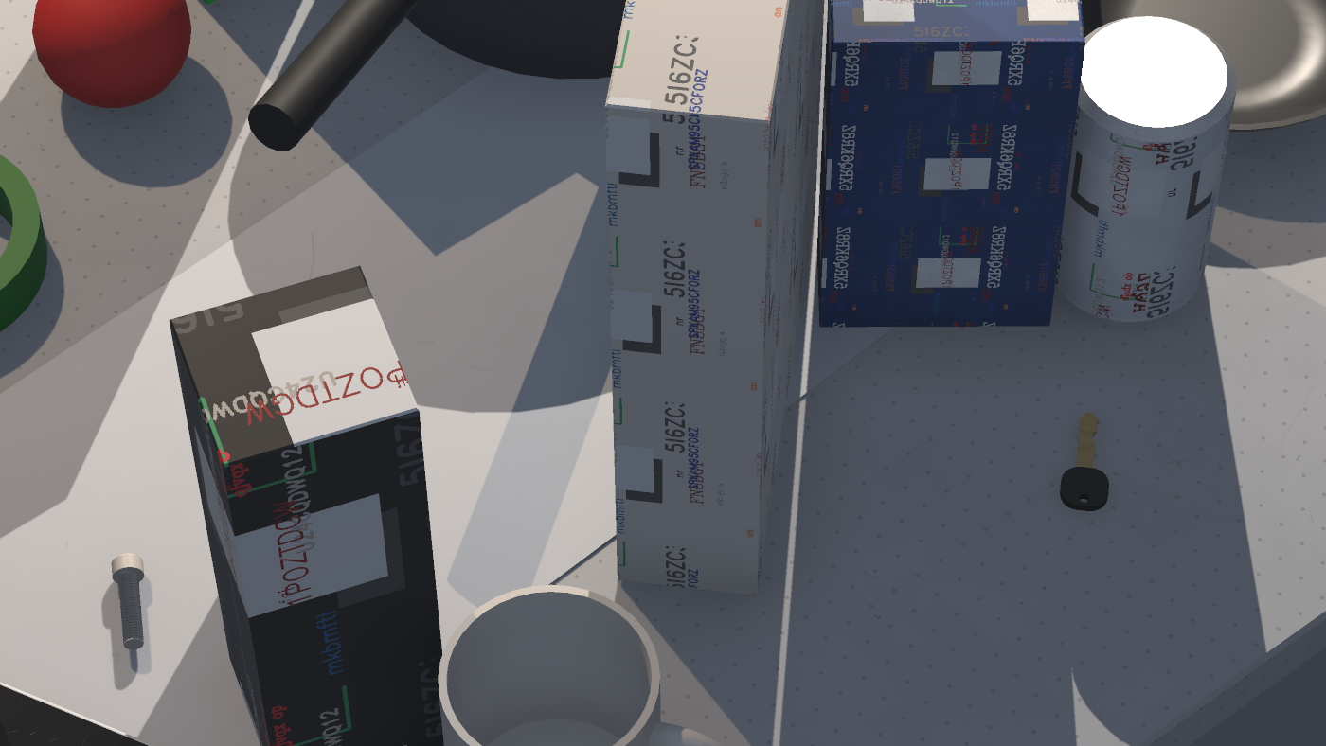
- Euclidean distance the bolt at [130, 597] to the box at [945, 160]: 1.2 feet.
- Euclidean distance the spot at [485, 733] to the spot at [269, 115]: 0.8 feet.
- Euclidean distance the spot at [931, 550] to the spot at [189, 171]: 1.2 feet.
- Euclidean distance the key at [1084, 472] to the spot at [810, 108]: 0.6 feet.
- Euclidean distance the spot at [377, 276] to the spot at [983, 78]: 0.9 feet.
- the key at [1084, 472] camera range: 4.9 feet.
